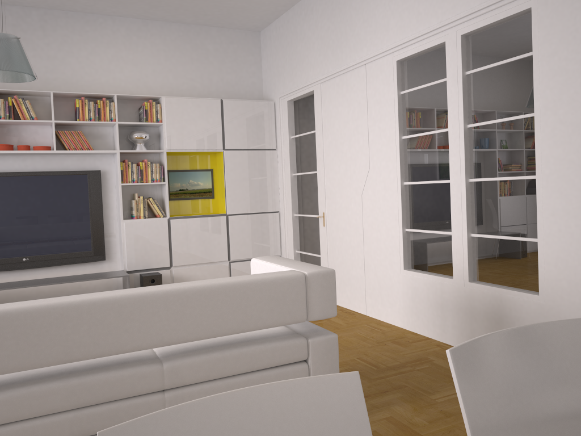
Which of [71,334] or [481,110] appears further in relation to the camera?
[481,110]

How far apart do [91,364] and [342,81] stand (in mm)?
3814

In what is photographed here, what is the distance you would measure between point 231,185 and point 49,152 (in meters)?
2.13

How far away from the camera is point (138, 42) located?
628 cm

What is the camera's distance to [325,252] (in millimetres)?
5678

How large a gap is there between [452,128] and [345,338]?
1.94m

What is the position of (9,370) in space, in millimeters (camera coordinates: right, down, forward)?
(-1129, 657, 2021)

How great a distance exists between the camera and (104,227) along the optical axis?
238 inches

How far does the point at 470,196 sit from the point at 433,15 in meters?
1.46

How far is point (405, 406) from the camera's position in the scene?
2.92 metres

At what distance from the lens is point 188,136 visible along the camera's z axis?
619 centimetres

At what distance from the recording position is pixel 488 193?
3625 millimetres

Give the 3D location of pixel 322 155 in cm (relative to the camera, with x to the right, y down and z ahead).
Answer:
(36, -58, 563)

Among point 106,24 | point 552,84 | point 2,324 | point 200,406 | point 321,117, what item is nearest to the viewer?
point 200,406

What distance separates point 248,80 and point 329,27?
1.86m

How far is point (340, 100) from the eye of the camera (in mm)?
5248

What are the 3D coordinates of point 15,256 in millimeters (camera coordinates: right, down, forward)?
(-3049, 547, 5567)

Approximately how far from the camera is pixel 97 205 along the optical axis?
5933 mm

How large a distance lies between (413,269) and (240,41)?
13.6 feet

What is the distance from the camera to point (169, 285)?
238 cm

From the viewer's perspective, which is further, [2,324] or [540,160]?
[540,160]

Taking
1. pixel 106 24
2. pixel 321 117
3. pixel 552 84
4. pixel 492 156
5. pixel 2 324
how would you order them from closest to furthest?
pixel 2 324
pixel 552 84
pixel 492 156
pixel 321 117
pixel 106 24

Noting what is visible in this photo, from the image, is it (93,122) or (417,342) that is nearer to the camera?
(417,342)
